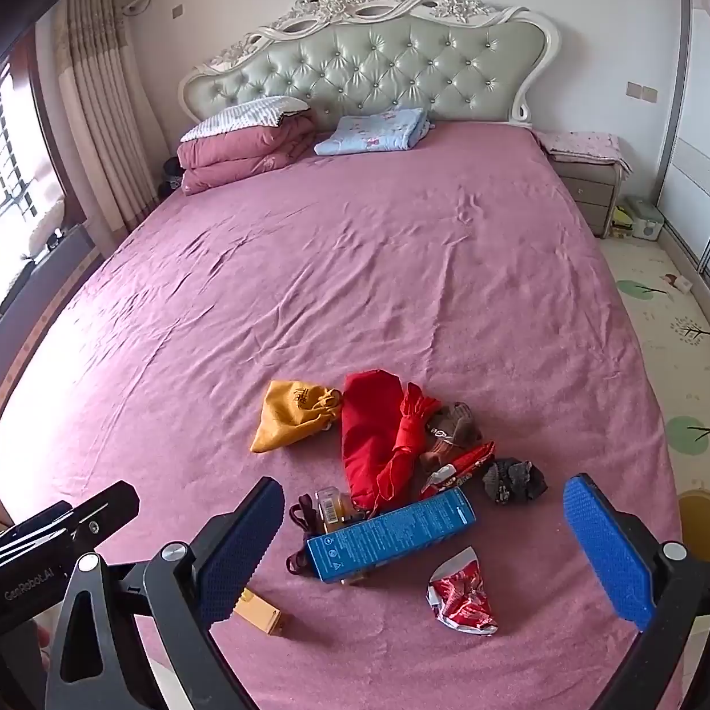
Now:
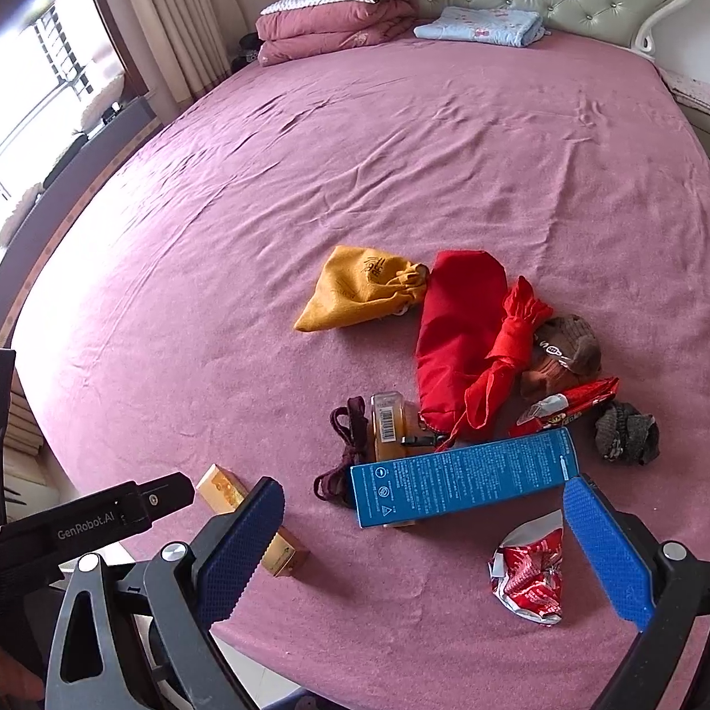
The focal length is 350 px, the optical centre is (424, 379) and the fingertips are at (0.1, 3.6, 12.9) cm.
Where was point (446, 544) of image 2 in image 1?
[392, 590]
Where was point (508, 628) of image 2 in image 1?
[458, 644]
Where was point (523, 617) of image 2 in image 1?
[465, 632]
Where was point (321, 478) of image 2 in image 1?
[290, 558]
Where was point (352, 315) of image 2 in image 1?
[291, 436]
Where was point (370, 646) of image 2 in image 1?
[354, 679]
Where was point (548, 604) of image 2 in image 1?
[480, 617]
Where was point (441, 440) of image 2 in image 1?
[368, 514]
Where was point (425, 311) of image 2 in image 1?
[343, 424]
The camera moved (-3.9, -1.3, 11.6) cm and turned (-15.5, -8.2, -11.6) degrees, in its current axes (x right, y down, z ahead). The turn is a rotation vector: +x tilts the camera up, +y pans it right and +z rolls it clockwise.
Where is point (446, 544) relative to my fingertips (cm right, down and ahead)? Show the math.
Match in image 1: (392, 590)
Lens distortion: too large to triangulate
Depth ≈ 27.9 cm
Right of the camera ≈ 1.9 cm
Down from the camera ≈ 14.3 cm
From the fingertips = (right, down, depth) - fingertips = (1.9, 14.3, 27.9) - (0.1, 3.6, 12.9) = (1.8, 10.7, 15.0) cm
Would closing now pinch that exact spot? no
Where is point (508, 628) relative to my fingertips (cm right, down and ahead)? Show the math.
Match in image 1: (458, 644)
Lens distortion: too large to triangulate
Depth ≈ 24.1 cm
Right of the camera ≈ 7.2 cm
Down from the camera ≈ 21.6 cm
From the fingertips = (right, down, depth) - fingertips = (7.2, 21.6, 24.1) - (0.1, 3.6, 12.9) = (7.1, 18.0, 11.2) cm
Would closing now pinch that exact spot? no
